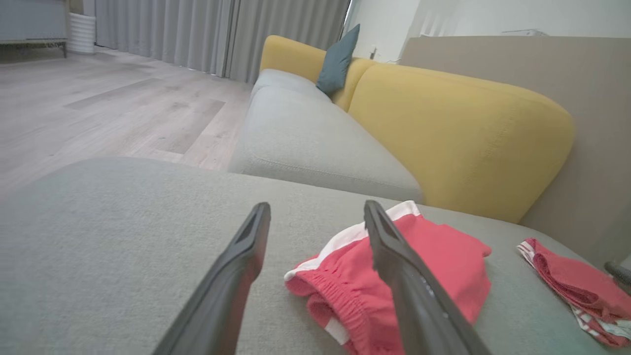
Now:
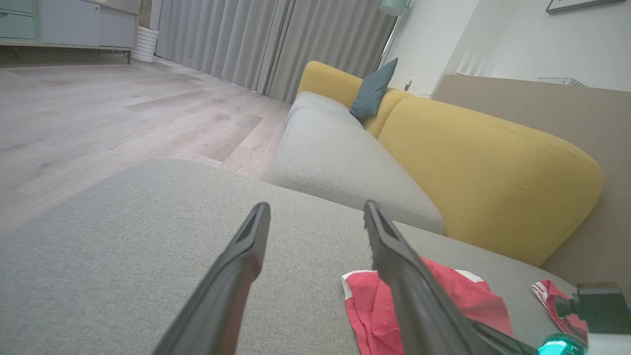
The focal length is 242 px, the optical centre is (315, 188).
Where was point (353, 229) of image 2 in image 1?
[326, 212]
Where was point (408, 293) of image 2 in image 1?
on the gripper
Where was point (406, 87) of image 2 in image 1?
[371, 55]
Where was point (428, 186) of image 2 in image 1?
[403, 154]
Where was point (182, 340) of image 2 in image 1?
on the gripper
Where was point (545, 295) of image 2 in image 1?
[532, 254]
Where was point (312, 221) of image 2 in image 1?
[278, 209]
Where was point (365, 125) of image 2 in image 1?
[333, 99]
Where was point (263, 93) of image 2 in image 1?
[223, 76]
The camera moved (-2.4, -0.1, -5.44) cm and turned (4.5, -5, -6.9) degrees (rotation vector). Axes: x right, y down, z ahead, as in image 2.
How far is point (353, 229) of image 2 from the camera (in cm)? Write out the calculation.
In image 1: (326, 212)
Lens distortion: small
Corrected for the turn = (326, 212) rotated by (-4.5, 5, 6.9) degrees = (343, 234)
Parallax in x = 343 - 353 = -10 px
Pixels from centre = 343 - 315 = 28 px
Depth = (focal length * move right - pixels from centre * move ahead) / parallax = (242 * (-2.4) - 28 * (-5.44)) / (-10) = (-580.8 - (-152.32)) / (-10) = -428.48 / (-10) = 42.8 cm
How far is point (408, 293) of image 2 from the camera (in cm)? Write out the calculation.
In image 1: it moves with the camera, so can't triangulate
Depth ~ 6.6 cm
